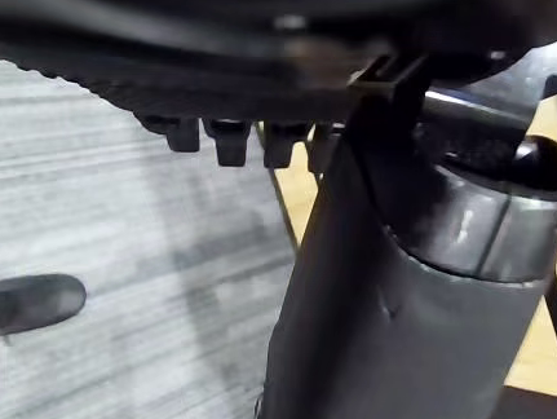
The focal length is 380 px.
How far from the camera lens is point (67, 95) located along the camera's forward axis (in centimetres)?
62.6

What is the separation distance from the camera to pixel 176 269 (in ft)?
2.135

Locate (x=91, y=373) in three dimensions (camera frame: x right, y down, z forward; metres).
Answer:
(-0.284, 0.248, 0.570)

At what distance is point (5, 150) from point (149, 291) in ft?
0.990

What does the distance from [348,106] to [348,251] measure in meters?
0.031

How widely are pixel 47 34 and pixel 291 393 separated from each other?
0.066m

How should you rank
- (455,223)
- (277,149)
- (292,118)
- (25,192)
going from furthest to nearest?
(25,192)
(277,149)
(292,118)
(455,223)

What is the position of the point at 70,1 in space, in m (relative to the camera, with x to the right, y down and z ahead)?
(-0.024, -0.023, 0.044)

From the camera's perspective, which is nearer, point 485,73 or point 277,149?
point 485,73

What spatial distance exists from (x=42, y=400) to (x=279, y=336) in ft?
2.050

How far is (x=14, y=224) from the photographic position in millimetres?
565

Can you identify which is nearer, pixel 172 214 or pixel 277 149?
pixel 277 149

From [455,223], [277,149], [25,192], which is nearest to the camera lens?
[455,223]

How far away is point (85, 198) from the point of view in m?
0.611

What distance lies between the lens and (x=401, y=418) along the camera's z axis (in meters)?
0.059

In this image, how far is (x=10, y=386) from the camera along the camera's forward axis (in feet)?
1.725

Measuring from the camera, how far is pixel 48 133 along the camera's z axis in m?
0.604

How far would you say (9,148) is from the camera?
579 mm

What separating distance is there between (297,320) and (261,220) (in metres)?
0.665

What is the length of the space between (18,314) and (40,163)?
0.745 ft

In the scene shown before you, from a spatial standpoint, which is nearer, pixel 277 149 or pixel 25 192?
pixel 277 149

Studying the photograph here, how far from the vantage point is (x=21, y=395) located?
528 millimetres

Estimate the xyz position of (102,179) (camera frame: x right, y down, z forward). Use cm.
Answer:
(-28.8, -4.9, 62.6)
